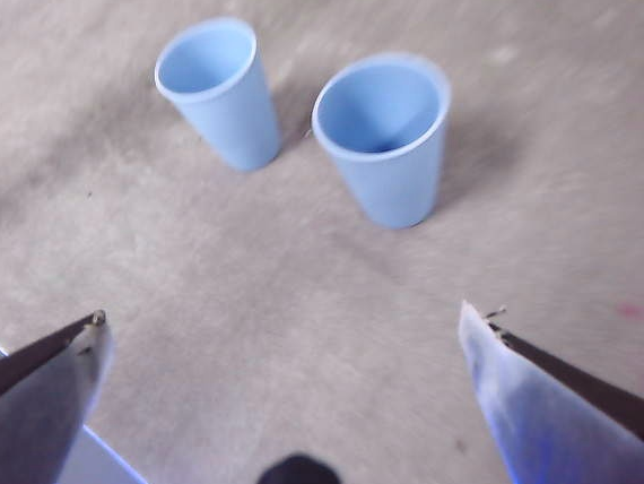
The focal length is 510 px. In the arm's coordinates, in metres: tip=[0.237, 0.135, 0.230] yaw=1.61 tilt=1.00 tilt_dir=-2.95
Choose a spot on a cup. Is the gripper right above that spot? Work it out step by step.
Cup: at (208, 70)
Where the gripper would land: (373, 474)
Offset right in the image ≈ -0.102 m
Offset up in the image ≈ 0.293 m
Image right, in the arm's axes = (cos(yaw), sin(yaw)) = (cos(1.61), sin(1.61)) = (-0.039, 0.999)
Image up, in the arm's axes = (-sin(yaw), cos(yaw)) = (-0.999, -0.039)
Move = offset right · image right + offset up · image up = -0.102 · (-0.039, 0.999) + 0.293 · (-0.999, -0.039) = (-0.289, -0.113) m
Target = tip + move = (0.237, 0.135) + (-0.289, -0.113) = (-0.052, 0.022) m
Length of the move = √((-0.289)² + (-0.113)²) = 0.310 m
Lined up (within 0.02 m)? 0.310 ≥ 0.02, so no
